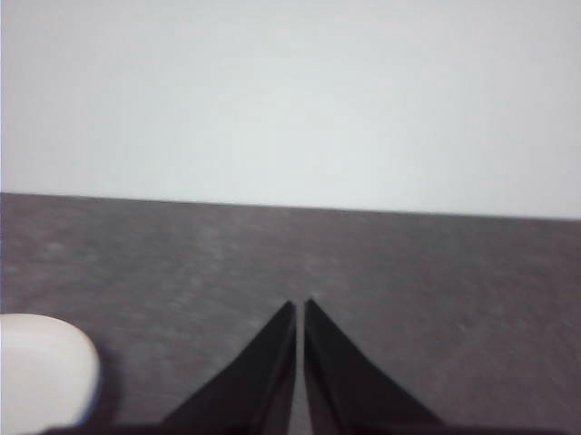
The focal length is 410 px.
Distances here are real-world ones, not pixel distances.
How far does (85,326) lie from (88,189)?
423mm

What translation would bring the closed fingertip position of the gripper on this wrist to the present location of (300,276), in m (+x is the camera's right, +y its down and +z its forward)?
(0.003, 0.051, 0.417)

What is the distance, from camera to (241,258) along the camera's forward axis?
1.913 ft

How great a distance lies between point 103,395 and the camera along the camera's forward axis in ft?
1.189

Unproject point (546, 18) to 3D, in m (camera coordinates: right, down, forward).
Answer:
(0.355, -0.282, 0.582)

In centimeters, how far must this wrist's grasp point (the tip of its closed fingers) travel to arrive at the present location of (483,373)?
33.8

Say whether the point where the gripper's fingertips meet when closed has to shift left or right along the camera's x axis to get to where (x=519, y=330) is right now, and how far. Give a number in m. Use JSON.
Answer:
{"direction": "right", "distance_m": 0.238}

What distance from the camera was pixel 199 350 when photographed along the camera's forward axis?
1.357ft

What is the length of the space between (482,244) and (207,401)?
0.625m

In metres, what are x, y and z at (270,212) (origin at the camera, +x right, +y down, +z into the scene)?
(-0.050, -0.007, 0.735)

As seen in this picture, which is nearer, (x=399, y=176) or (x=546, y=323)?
(x=546, y=323)

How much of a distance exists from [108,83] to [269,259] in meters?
0.419

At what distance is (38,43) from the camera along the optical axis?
68.4cm

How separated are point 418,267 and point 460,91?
0.288m

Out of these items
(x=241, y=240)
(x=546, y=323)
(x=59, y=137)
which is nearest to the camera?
(x=546, y=323)

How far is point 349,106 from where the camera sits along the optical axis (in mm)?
667

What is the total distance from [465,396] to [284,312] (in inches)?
12.63

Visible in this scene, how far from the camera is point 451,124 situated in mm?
660

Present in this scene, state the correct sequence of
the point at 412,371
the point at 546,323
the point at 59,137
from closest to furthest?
1. the point at 412,371
2. the point at 546,323
3. the point at 59,137

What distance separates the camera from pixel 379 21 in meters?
0.610

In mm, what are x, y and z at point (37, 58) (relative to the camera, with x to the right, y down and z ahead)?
(-441, -268, 695)

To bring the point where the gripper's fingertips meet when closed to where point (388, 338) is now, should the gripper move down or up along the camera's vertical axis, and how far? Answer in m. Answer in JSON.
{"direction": "down", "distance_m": 0.099}

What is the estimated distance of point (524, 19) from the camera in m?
0.587

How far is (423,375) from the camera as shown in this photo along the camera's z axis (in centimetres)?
38.5

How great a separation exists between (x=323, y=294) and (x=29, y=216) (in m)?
0.555
